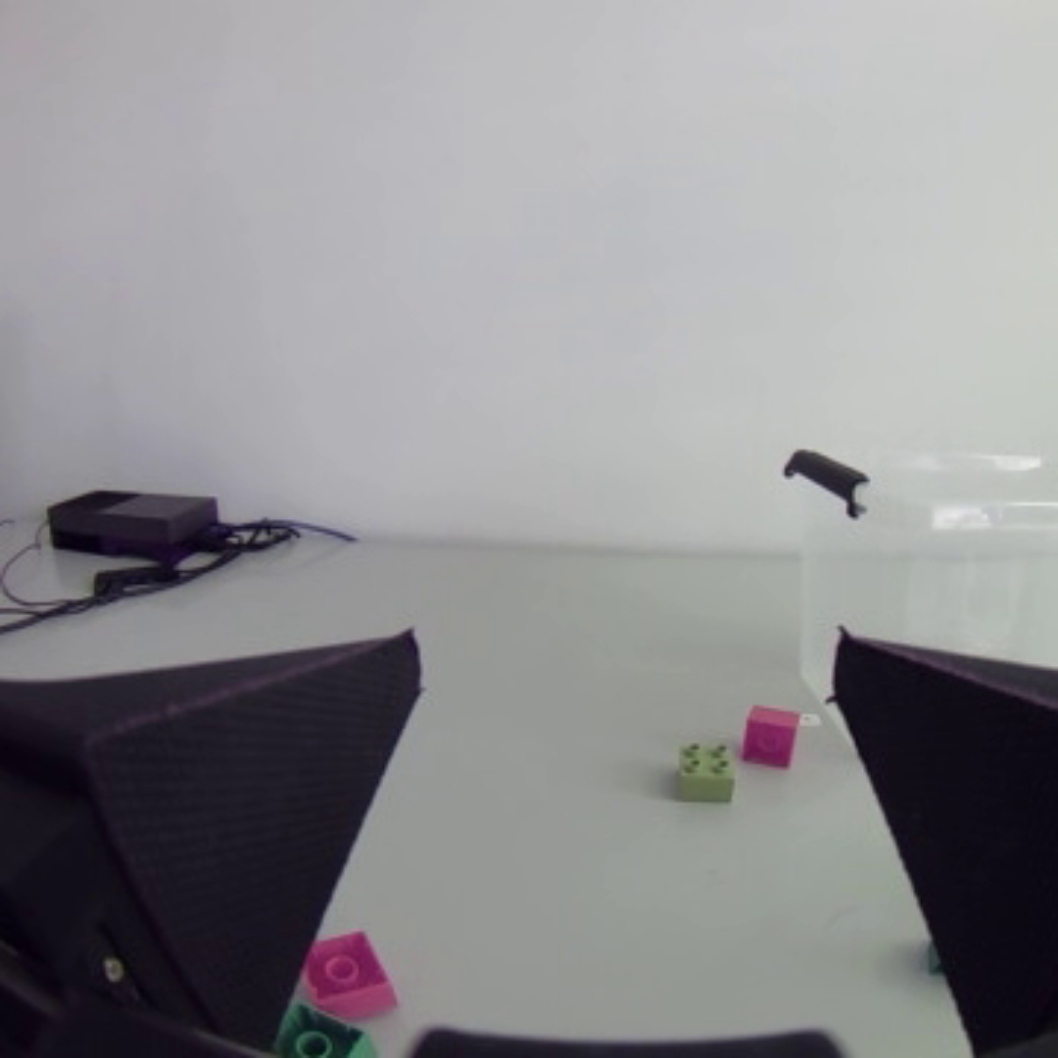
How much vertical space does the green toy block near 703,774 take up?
It stands 23 mm high.
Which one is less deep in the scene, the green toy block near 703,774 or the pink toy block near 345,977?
The nearer one is the pink toy block.
